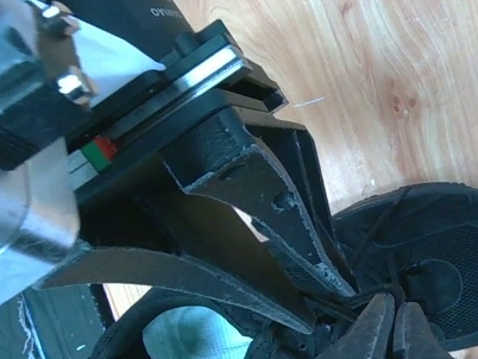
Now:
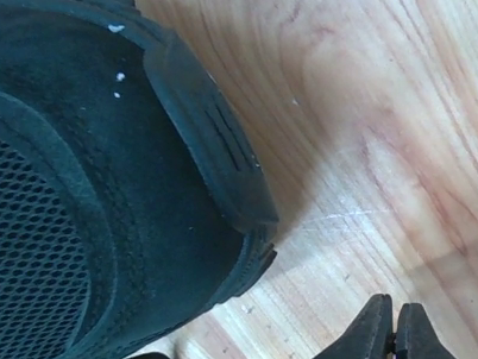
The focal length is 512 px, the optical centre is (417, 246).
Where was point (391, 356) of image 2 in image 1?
on the gripper
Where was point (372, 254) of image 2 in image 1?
out of view
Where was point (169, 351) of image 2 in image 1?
out of view
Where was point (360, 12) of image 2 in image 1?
out of view
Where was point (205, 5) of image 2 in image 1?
out of view
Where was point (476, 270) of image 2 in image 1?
out of view
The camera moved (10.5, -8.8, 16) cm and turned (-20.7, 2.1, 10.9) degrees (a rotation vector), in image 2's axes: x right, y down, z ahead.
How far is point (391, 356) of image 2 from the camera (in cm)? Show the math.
In image 1: it moves with the camera, so can't triangulate
Depth ≈ 10.7 cm
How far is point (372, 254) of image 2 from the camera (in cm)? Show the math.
In image 1: out of view, so can't triangulate
Depth ≈ 16.0 cm
